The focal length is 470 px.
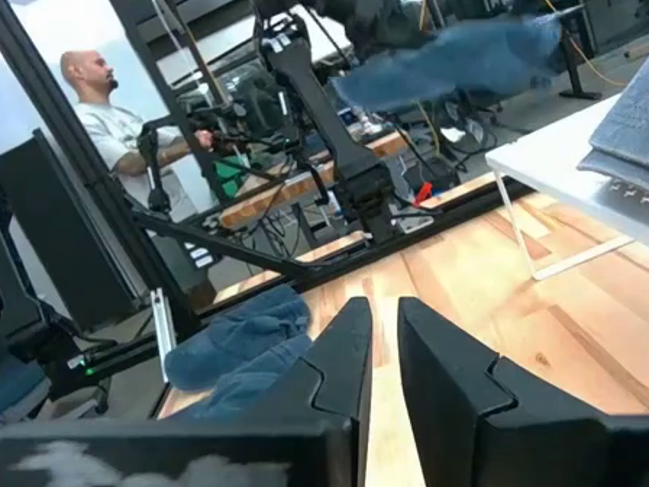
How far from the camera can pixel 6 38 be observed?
688 millimetres

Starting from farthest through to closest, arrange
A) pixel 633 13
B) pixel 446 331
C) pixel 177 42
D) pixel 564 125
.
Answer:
pixel 633 13 → pixel 177 42 → pixel 564 125 → pixel 446 331

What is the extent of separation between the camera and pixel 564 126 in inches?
18.22

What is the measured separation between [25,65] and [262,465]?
32.84 inches

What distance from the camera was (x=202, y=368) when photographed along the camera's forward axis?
650mm

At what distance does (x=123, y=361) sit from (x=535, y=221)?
28.27 inches

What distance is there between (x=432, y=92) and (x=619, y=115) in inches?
13.68

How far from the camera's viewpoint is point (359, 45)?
1.868ft

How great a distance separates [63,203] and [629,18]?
518.5 cm

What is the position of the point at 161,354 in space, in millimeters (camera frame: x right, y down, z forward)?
(-255, 174, 752)

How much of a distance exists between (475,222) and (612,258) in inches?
10.17

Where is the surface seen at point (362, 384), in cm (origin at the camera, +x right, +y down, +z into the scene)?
(0.6, 2.0, 6.8)

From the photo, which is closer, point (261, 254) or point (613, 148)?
point (613, 148)

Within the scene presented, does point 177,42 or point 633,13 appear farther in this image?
point 633,13

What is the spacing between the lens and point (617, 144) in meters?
0.222

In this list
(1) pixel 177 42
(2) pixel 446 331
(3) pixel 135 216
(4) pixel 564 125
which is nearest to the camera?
(2) pixel 446 331

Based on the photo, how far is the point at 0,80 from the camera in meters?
3.409

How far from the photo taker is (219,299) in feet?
2.926

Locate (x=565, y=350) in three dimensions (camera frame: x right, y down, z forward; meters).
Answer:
(0.215, 0.095, 0.407)

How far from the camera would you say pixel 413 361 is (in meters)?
0.090

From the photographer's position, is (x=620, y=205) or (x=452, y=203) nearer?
(x=620, y=205)

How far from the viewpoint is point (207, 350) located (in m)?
0.662
